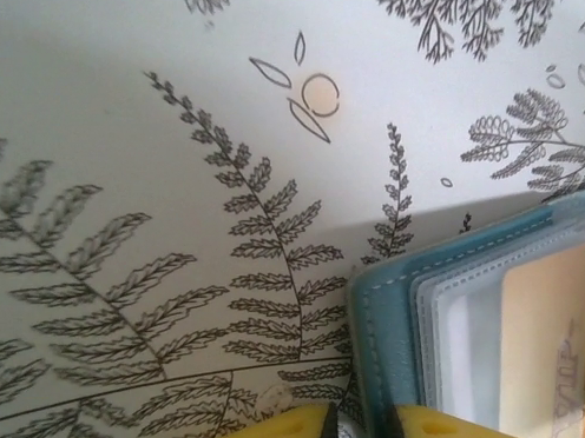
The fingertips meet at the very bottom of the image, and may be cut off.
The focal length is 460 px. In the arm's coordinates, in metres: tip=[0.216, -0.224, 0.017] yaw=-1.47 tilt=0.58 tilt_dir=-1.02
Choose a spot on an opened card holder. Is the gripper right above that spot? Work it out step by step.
Opened card holder: pixel (381, 326)
Where the gripper would land: (364, 423)
Offset right in the picture ≈ 0.004 m
Offset up in the picture ≈ 0.021 m
Picture right, in the arm's axes = (cos(yaw), sin(yaw)) = (cos(-1.47), sin(-1.47)) = (0.101, -0.995)
Picture up, in the arm's axes = (-sin(yaw), cos(yaw)) = (0.995, 0.101)
Move = offset right × picture right + offset up × picture up = 0.004 × (0.101, -0.995) + 0.021 × (0.995, 0.101) = (0.021, -0.002) m
Target = tip + move = (0.216, -0.224) + (0.021, -0.002) = (0.237, -0.226) m
Length of the move = √(0.021² + (-0.002)²) = 0.021 m
Lined up (within 0.02 m)? 0.021 ≥ 0.02, so no
